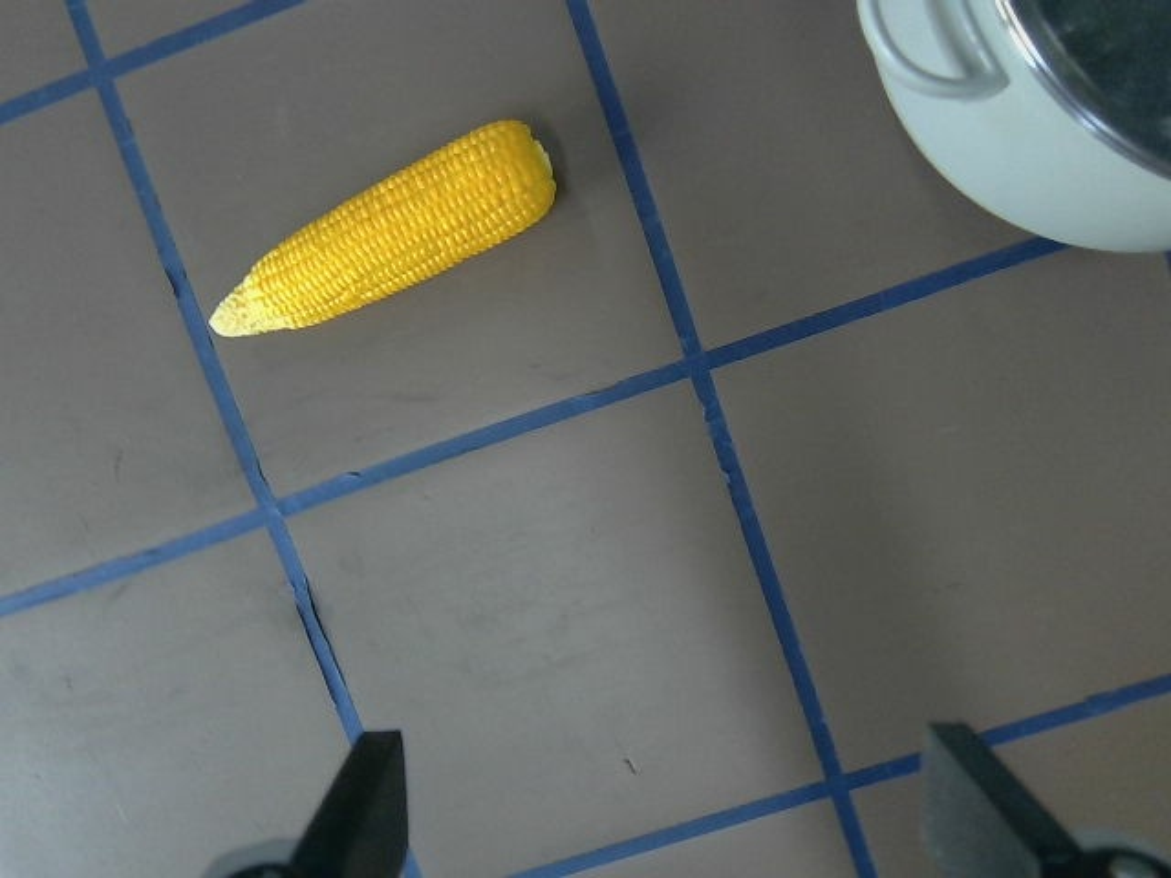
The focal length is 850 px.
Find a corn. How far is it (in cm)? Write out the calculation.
Pixel: (469, 196)
Edges: (216, 331), (547, 155)
Span in the image = √((547 − 216)² + (331 − 155)²) = 375 px
Actual span ≈ 18.4 cm
Depth = focal length × actual span / span in the image = 850 × 18.4 / 375 = 41.7 cm
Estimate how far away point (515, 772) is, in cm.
46.6
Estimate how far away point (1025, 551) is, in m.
0.437
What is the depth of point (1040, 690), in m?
0.446
